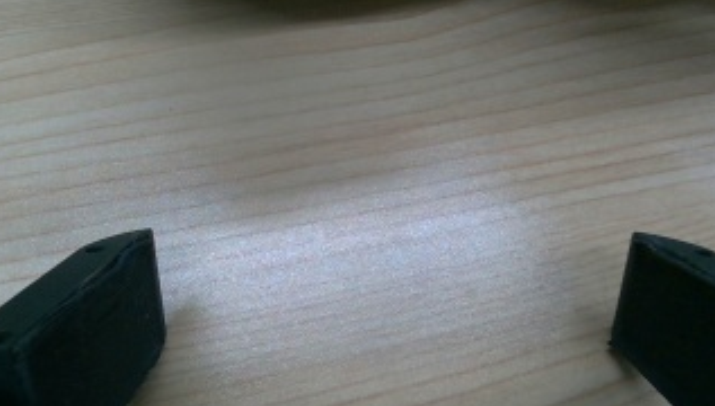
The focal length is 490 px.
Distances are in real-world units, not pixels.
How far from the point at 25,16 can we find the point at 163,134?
0.203ft

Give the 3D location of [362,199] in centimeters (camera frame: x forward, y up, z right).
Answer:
(11.3, 0.1, 0.1)

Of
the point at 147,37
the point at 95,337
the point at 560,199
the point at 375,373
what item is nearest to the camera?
the point at 95,337

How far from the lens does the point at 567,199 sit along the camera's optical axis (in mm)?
115

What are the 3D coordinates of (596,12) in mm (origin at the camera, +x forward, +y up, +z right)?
(147, 55, 69)

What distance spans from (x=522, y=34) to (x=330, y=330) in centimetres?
9.9

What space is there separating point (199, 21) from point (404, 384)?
0.367 ft

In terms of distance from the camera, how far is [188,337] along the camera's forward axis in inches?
3.77

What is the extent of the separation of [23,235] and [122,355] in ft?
0.18

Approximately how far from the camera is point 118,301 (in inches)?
2.79

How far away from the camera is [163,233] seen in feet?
0.35

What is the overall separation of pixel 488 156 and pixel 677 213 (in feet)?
0.15

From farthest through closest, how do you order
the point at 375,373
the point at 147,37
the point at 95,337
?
1. the point at 147,37
2. the point at 375,373
3. the point at 95,337

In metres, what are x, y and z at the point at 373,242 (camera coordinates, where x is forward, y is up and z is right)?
(0.108, -0.009, 0.003)

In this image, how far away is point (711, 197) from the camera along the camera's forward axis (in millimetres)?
117

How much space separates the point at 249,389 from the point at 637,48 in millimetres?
135

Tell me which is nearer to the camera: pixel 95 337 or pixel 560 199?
pixel 95 337

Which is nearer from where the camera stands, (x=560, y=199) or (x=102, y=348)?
(x=102, y=348)

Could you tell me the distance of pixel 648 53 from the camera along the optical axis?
139 mm

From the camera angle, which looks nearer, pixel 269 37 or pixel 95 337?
pixel 95 337

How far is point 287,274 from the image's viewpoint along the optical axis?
0.339 feet

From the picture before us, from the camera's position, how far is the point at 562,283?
0.10 meters

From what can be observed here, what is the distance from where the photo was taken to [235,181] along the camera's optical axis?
11.4cm
